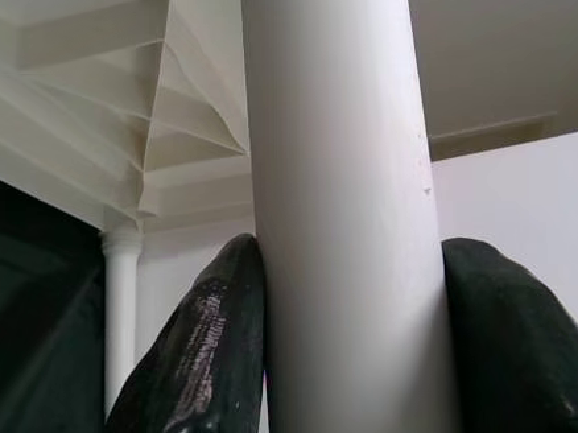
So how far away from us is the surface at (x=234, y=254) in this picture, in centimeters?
Roughly 8.5 centimetres.

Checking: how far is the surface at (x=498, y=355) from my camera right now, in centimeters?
Looks like 6.5 centimetres.

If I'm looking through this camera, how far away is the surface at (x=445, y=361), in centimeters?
The camera is 7.7 centimetres from the surface at (x=445, y=361).

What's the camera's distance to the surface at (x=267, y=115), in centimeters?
8.9 centimetres from the camera.

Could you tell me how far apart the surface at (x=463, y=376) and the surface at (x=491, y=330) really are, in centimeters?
Roughly 1.2 centimetres.

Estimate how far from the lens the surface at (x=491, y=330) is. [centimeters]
It's 6.7 centimetres away.

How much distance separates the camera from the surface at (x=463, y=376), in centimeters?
The depth is 7.6 centimetres.

